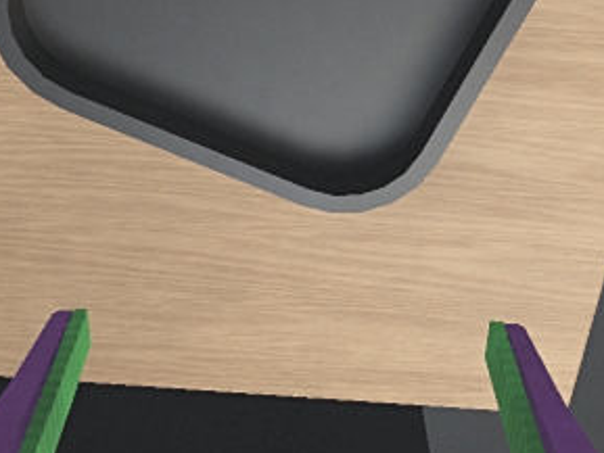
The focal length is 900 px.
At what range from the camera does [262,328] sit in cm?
41.5

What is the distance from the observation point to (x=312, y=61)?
344 millimetres

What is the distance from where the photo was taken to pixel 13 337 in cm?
41.8

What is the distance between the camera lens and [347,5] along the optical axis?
0.332m

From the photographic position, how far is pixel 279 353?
423 millimetres

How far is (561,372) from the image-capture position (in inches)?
16.86

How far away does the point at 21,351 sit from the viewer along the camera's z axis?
42.3 centimetres
